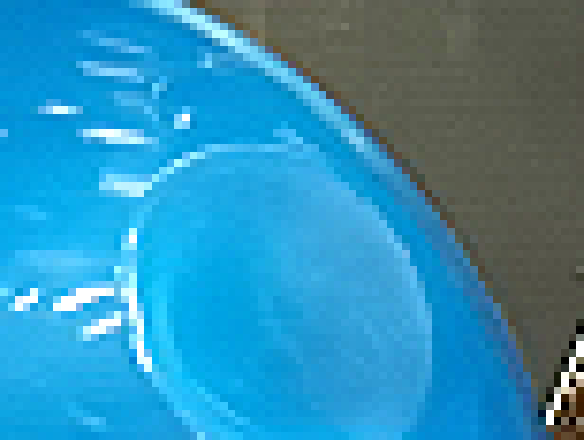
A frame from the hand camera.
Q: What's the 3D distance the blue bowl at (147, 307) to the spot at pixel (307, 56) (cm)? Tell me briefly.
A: Looks like 28.8 cm.
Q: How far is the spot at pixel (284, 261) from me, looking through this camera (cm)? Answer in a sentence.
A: The depth is 17.1 cm.
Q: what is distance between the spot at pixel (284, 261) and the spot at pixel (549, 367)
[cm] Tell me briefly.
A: Roughly 28.9 cm in a straight line.
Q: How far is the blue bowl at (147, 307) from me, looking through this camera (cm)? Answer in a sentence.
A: That's 19.3 cm.
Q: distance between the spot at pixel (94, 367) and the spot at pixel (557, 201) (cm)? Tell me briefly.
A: ~29.0 cm
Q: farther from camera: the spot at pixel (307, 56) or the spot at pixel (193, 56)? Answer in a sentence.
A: It would be the spot at pixel (307, 56).
